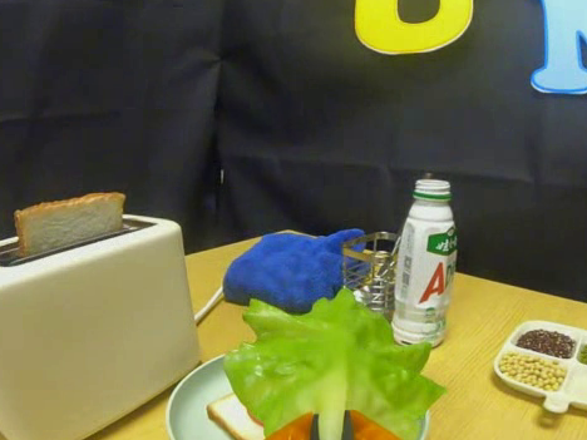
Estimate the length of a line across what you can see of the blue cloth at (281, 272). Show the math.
Real span ≈ 16.7 cm
Edges: (224, 276), (343, 269)
Apparent span = sqrt((343 - 224)^2 + (276 - 269)^2) = 119 px
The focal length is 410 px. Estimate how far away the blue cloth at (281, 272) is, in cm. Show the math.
Distance = focal length * real span / apparent span = 410 * 16.7 / 119 = 57.5 cm
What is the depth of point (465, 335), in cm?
49.4
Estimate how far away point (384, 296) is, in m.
0.524
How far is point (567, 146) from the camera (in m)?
0.599
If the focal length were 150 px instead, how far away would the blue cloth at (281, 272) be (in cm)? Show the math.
Distance = focal length * real span / apparent span = 150 * 16.7 / 119 = 21.1 cm
